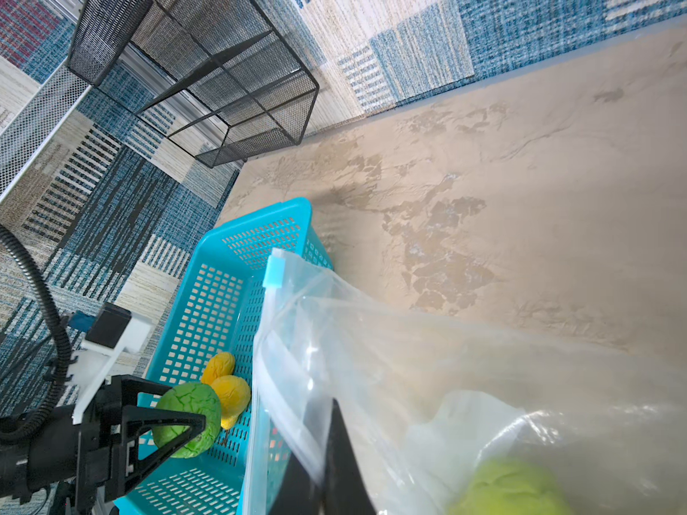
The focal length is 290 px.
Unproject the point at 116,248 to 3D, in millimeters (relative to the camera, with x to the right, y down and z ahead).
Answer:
(-521, -19, 624)

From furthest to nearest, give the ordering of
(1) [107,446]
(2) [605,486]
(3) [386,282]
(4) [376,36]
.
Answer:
(4) [376,36]
(3) [386,282]
(1) [107,446]
(2) [605,486]

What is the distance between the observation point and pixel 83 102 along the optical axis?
1.865 ft

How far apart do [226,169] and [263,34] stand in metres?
0.457

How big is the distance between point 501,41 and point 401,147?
175 mm

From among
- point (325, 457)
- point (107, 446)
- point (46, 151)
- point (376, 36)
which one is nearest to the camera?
point (325, 457)

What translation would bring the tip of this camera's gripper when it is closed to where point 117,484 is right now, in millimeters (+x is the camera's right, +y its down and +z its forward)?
(-173, 122, 127)

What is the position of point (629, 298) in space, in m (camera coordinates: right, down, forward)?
(0.219, 0.030, 0.243)

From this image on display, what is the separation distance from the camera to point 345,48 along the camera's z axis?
0.474m

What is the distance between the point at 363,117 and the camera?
568 millimetres

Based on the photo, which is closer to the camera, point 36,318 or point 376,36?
point 376,36

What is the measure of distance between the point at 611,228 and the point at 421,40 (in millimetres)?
339

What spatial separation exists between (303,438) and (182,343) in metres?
0.431

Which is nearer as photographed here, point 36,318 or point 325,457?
point 325,457

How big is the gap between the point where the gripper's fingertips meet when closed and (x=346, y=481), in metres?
0.032

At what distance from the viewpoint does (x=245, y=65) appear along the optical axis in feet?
1.742

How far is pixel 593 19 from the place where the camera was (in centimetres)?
36.1

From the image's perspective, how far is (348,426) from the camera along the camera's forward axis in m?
0.217

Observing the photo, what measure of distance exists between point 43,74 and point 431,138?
0.737 meters

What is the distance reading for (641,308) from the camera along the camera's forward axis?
23.7cm

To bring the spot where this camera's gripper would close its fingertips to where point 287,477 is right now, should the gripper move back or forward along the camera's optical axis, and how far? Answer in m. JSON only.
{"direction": "back", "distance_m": 0.030}

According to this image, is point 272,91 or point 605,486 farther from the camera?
point 272,91

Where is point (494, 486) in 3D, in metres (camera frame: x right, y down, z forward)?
(0.092, 0.132, 0.190)

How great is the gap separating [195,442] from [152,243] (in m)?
0.546

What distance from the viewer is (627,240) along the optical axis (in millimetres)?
259

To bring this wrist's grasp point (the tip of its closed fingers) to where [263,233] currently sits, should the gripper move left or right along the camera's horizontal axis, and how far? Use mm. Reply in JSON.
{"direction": "left", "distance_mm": 113}

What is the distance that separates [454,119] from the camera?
0.422m
